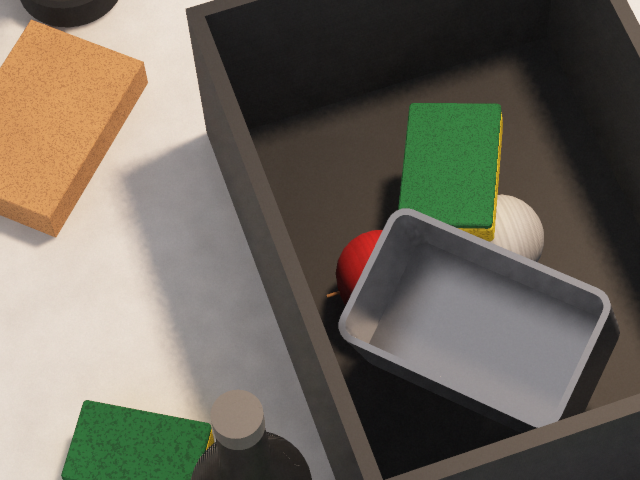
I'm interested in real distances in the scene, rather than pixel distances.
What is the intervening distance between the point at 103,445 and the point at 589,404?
1.166 ft

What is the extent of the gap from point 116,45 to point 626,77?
0.434 metres

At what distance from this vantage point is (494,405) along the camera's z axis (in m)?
1.227

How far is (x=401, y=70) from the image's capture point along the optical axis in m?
1.491

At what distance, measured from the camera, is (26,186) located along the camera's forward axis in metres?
1.439

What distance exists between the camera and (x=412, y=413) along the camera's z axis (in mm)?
1369

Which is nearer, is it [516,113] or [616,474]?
[616,474]

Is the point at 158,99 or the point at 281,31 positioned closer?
the point at 281,31

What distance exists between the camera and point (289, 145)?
1482mm

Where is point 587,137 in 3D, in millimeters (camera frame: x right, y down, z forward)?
(212, -81, 1475)

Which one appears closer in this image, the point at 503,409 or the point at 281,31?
the point at 503,409

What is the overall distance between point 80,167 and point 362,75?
0.234 metres

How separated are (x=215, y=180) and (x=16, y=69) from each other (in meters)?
0.185

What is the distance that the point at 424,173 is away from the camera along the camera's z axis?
136.5 centimetres

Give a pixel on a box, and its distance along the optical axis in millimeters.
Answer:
(59, 121), 1466 millimeters

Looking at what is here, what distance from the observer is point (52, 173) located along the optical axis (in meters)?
1.443

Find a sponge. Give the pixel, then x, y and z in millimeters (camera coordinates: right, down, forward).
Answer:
[453, 164], at (98, -55, 1365)

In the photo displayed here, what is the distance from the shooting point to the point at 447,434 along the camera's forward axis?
1.360 m

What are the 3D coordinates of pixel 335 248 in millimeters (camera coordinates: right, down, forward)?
(12, 7, 1436)
